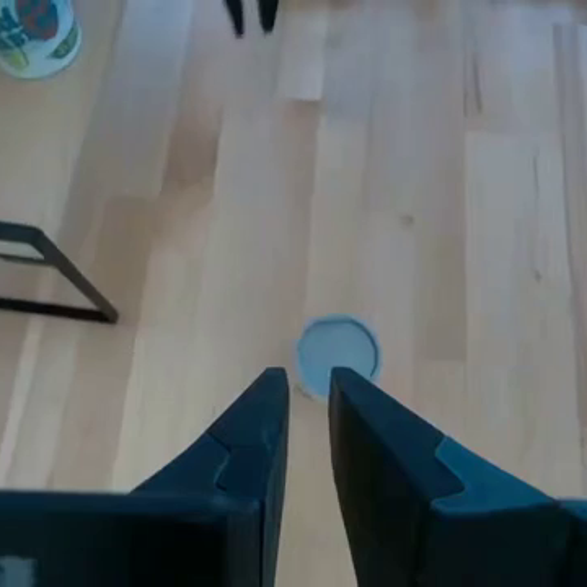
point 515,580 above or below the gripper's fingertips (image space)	below
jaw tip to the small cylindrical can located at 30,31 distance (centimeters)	31.3
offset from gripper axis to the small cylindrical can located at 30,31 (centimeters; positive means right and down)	-14.9, -10.0
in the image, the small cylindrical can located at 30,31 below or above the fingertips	above
